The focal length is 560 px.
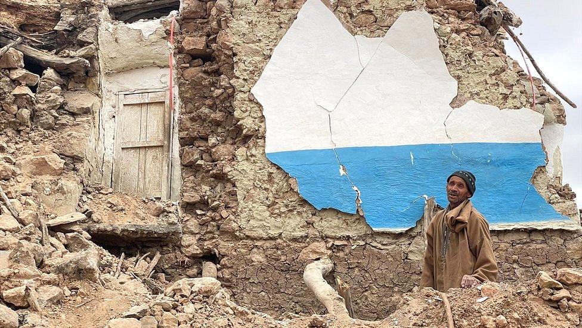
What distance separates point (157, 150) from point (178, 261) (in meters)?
1.94

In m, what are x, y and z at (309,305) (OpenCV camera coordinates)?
(0.17, 1.25, 4.95)

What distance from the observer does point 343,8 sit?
18.4 feet

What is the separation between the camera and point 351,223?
201 inches

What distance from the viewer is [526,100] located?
5.32 m

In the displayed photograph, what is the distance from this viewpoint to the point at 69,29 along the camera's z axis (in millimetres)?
7074

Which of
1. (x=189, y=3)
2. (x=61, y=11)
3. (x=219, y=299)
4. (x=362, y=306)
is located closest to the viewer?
(x=219, y=299)

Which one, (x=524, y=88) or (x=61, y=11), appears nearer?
(x=524, y=88)

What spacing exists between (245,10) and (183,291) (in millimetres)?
3261

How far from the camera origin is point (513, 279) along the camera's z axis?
4.86m

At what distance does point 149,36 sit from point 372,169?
3.39 meters

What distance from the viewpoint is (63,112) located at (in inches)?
259

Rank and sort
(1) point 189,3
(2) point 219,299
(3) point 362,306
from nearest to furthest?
1. (2) point 219,299
2. (3) point 362,306
3. (1) point 189,3

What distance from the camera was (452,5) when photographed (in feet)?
18.5

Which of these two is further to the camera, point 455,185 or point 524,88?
point 524,88

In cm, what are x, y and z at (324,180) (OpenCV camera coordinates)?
(31, 15, 518)

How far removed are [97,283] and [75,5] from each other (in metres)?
4.89

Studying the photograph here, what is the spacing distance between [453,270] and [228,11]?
11.2 ft

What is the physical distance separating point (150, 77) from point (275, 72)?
226 centimetres

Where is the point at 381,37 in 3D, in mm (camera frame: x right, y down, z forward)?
(894, -1237, 5516)

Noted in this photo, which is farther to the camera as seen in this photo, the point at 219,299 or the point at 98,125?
the point at 98,125

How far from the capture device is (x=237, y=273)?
5.13 m

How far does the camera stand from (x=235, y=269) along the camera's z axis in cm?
514
